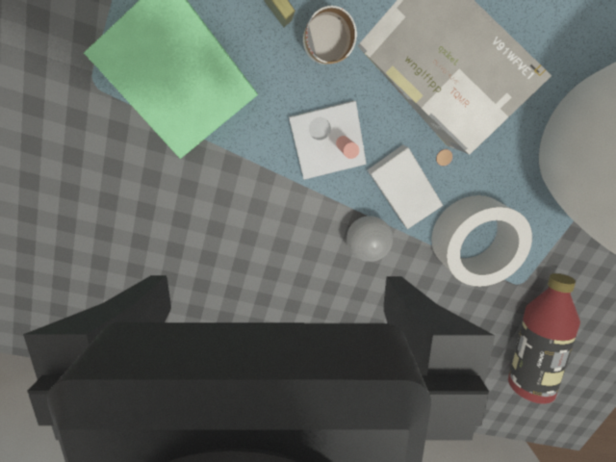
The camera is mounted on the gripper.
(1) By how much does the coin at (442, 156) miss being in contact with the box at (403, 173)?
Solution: approx. 2.4 centimeters
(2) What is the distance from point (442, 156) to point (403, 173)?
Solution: approx. 5.9 centimeters
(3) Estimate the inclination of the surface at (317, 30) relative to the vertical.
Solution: approx. 90°
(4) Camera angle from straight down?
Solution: approx. 23°
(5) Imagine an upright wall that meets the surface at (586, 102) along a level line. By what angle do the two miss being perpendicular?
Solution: approx. 77°
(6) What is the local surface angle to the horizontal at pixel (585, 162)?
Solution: approx. 82°
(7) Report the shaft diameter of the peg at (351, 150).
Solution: approx. 1.7 centimeters
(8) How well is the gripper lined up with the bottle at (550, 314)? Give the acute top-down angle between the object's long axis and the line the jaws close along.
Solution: approx. 88°
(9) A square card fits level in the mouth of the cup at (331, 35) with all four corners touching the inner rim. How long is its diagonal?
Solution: approx. 4.6 centimeters
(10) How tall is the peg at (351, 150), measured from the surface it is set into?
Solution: approx. 5.0 centimeters
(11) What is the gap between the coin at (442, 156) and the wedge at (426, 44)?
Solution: approx. 0.4 centimeters
